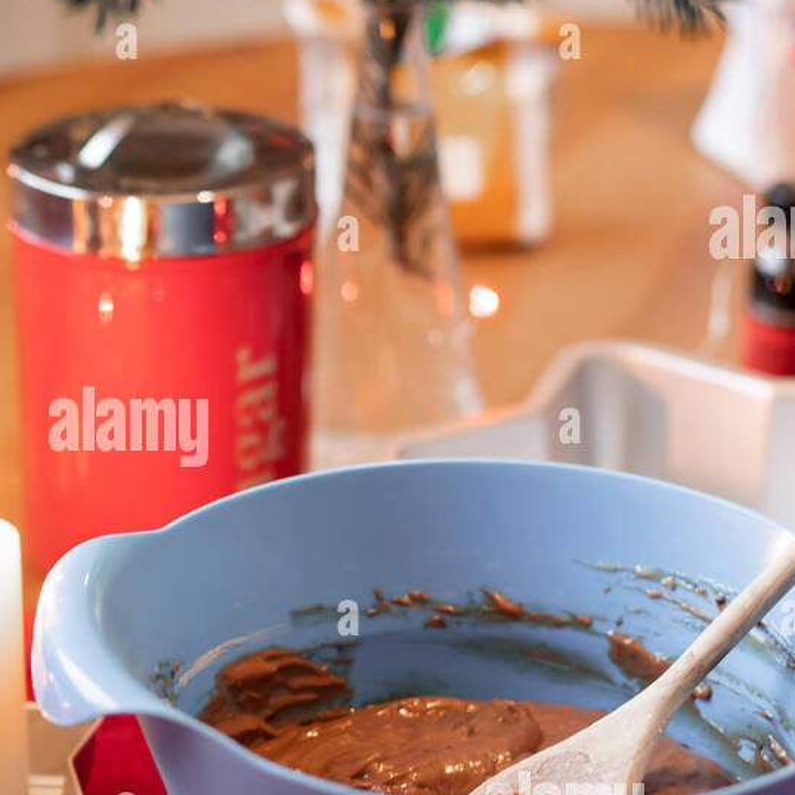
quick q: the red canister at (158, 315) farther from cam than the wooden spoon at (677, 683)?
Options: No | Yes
Yes
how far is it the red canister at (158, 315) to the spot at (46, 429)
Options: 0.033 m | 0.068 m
0.068 m
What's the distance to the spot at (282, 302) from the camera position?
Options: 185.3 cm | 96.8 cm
96.8 cm
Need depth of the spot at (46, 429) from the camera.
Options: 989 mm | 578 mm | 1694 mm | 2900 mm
989 mm
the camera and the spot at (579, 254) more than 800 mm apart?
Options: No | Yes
Yes
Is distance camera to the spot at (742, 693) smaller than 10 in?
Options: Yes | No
No
